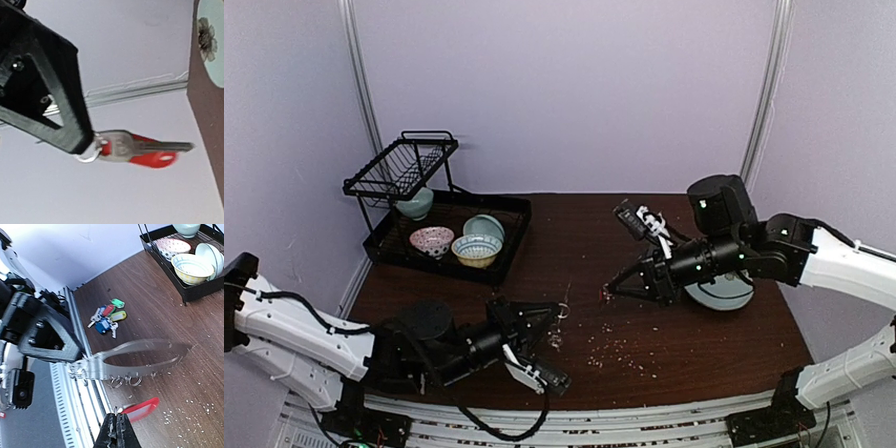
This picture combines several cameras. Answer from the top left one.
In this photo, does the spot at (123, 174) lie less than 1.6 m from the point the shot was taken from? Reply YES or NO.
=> YES
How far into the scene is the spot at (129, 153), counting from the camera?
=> about 0.144 m
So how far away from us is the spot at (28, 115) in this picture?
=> about 0.156 m
